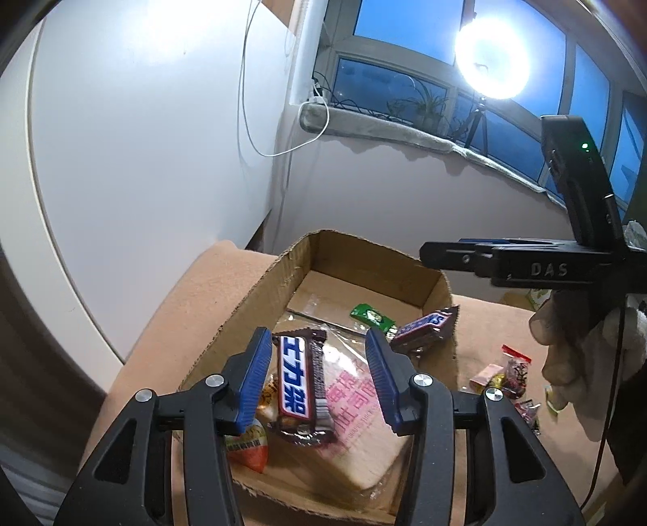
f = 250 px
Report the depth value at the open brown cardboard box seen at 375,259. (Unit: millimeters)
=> 290 mm.
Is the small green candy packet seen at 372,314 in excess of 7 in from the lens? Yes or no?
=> Yes.
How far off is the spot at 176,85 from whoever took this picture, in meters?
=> 0.165 m.
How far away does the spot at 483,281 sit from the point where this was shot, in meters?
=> 0.806 m.
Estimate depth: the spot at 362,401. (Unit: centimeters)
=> 15.2 cm.
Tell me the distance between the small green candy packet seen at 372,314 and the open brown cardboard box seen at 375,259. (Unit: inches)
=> 2.6 in.
